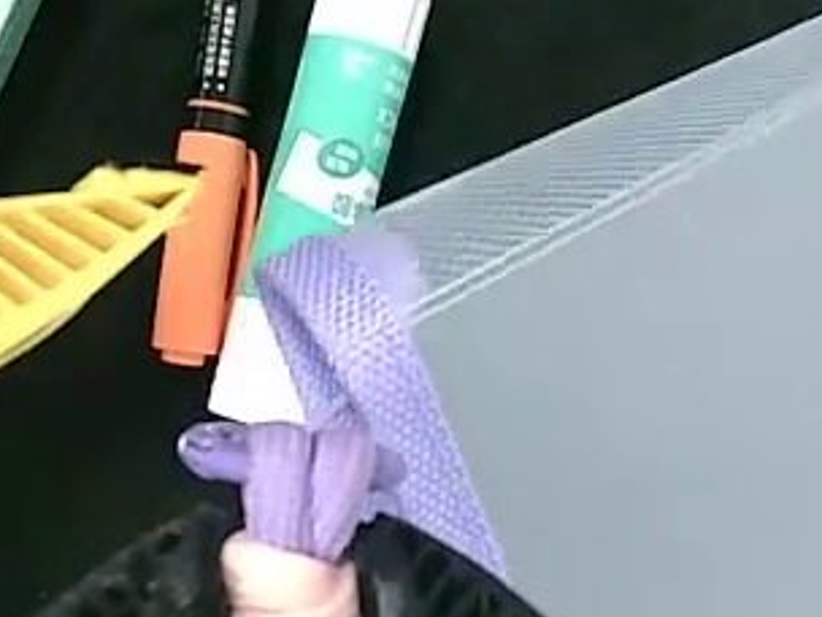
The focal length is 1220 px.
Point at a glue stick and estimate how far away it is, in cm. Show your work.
Position in the image: (366, 17)
Edge pixels: (265, 182), (370, 210)
Size in pixels = √((370 − 265)² + (210 − 182)²) = 109 px
True size ≈ 1.9 cm
Depth = focal length × true size ÷ size in pixels = 1220 × 1.9 ÷ 109 = 21.3 cm
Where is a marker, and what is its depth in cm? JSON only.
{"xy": [209, 244], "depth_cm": 21.5}
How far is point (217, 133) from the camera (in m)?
0.216
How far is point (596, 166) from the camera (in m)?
0.225
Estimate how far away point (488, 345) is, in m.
0.214
